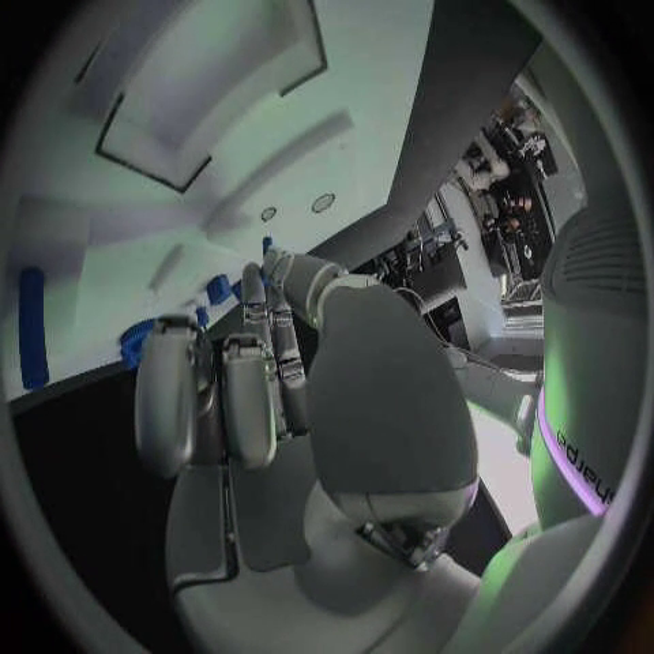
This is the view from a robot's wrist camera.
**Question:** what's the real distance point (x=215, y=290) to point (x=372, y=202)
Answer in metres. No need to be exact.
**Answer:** approximately 0.20 metres

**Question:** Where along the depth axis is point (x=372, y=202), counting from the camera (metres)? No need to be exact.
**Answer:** approximately 0.20 metres

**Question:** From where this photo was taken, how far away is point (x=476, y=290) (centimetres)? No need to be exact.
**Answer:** approximately 235 centimetres

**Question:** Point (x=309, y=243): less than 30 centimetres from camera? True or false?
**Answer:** true

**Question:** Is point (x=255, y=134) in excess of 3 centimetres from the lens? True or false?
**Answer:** true

